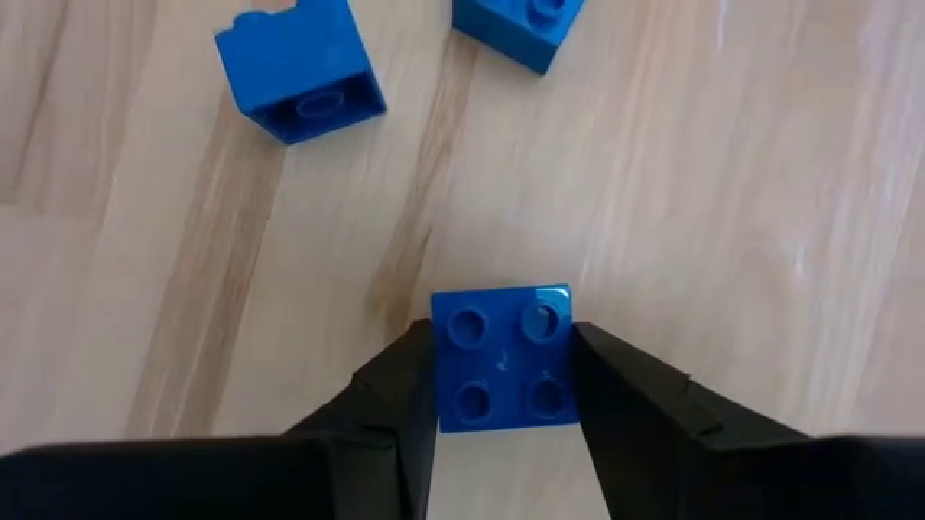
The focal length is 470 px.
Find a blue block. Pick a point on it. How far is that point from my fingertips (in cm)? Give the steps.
Where the fingertips would meet: pixel (512, 342), depth ≈ 10.9 cm
Blue block: pixel (503, 358), depth ≈ 10.2 cm
Forward = object depth - fingertip depth = 10.2 - 10.9 = -0.7 cm
Right of the fingertips ≈ -0.3 cm
Down from the fingertips ≈ 0.2 cm
Distance = sqrt(forward^2 + right^2 + down^2) = sqrt((-0.7)^2 + (-0.3)^2 + 0.2^2) = 0.8 cm
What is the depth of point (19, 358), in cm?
13.6
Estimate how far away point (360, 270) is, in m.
0.138
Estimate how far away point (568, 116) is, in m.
0.141
